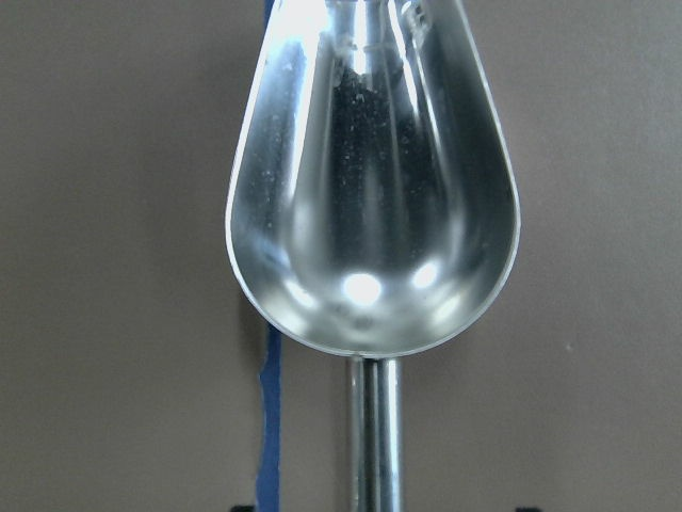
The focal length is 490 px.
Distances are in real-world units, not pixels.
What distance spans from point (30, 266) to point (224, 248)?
84 mm

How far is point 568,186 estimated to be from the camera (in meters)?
0.200

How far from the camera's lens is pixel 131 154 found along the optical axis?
209 mm

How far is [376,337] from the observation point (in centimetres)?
18.8

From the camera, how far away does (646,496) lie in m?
0.194

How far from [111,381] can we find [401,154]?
0.152 meters

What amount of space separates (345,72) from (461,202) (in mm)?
70

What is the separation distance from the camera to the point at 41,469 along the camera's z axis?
0.205 m

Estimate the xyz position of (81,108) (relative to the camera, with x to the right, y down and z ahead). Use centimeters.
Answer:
(-11.2, -6.3, 21.1)

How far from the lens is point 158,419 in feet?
0.669

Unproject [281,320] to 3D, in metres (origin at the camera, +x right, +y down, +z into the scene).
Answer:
(-0.023, 0.025, 0.187)

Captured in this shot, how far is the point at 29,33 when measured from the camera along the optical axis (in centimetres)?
21.3

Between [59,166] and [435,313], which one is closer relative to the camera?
[435,313]

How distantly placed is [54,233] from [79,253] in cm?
1.4

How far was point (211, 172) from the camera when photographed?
0.680ft

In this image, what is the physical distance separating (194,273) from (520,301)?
0.134m

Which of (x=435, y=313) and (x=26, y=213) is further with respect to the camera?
(x=26, y=213)

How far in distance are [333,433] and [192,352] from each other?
67mm

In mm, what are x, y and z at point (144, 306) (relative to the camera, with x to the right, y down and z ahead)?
(-83, 22, 206)

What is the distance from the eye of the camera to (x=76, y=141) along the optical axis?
0.211m
